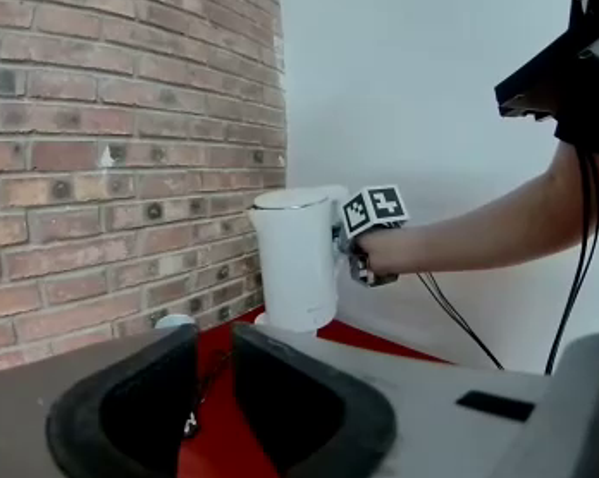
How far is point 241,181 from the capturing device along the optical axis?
25.00 inches

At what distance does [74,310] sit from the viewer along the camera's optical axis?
34.3 cm

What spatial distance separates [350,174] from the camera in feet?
2.292

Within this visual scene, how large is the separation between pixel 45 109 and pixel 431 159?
765 millimetres

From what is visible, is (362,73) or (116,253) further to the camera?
(362,73)

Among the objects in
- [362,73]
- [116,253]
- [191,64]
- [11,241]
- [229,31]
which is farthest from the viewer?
[362,73]

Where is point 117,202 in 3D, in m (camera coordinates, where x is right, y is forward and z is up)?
(-0.314, 0.378, 0.060)

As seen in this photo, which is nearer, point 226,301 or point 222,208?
point 222,208

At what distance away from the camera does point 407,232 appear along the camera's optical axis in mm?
415

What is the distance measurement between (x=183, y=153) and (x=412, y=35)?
0.607 metres

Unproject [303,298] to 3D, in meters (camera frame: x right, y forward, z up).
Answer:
(0.010, 0.490, -0.108)

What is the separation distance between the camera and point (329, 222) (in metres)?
0.474

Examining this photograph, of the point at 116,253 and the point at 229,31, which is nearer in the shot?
the point at 116,253

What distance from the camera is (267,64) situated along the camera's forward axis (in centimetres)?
64.2

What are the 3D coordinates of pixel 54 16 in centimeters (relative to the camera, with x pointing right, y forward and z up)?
(-35.9, 19.5, 35.5)

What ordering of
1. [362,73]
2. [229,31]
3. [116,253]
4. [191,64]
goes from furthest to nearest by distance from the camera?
[362,73]
[229,31]
[191,64]
[116,253]

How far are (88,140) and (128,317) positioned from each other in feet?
1.157

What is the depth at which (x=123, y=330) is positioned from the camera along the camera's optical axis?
0.433 metres

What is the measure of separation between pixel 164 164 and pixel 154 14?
31.5 centimetres

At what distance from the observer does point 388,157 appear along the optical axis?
25.13 inches

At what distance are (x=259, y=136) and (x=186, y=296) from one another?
0.451 m

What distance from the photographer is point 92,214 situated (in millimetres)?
342

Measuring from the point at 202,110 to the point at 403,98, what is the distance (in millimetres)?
472
